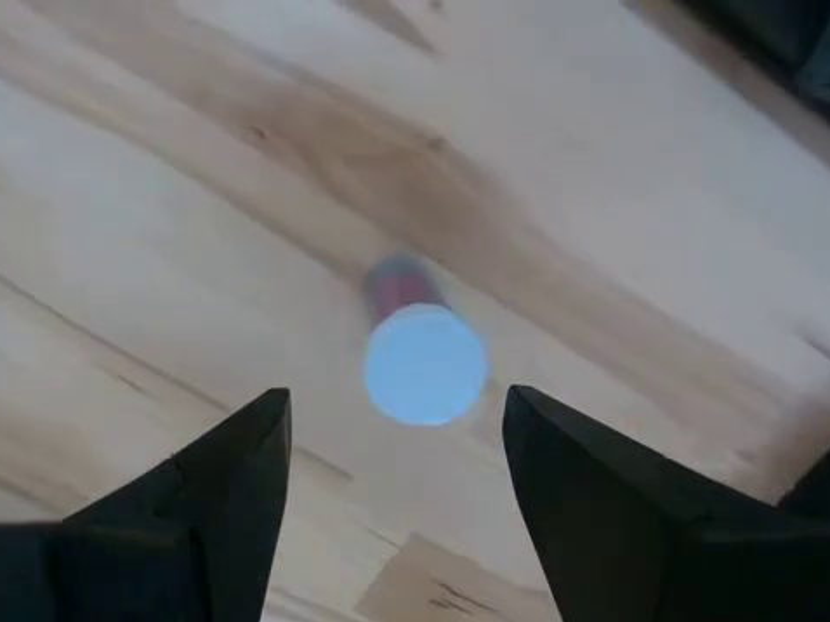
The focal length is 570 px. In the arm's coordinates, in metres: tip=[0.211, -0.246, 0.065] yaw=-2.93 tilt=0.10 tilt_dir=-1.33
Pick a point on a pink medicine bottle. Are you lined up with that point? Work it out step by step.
Pink medicine bottle: at (426, 362)
Spot straight below the gripper: (398, 383)
Error right in the image ~ 0.006 m
Error up in the image ~ 0.005 m
Image right, in the arm's axes = (cos(yaw), sin(yaw)) = (cos(-2.93), sin(-2.93)) = (-0.978, -0.210)
Image up, in the arm's axes = (-sin(yaw), cos(yaw)) = (0.210, -0.978)
Move = error right * image right + error up * image up = 0.006 * (-0.978, -0.210) + 0.005 * (0.210, -0.978) = (-0.005, -0.006) m
Goal = tip + move = (0.211, -0.246) + (-0.005, -0.006) = (0.206, -0.252) m
Distance to move = sqrt((-0.005)**2 + (-0.006)**2) = 0.008 m
Lined up (within 0.02 m)? 0.008 < 0.02, so yes
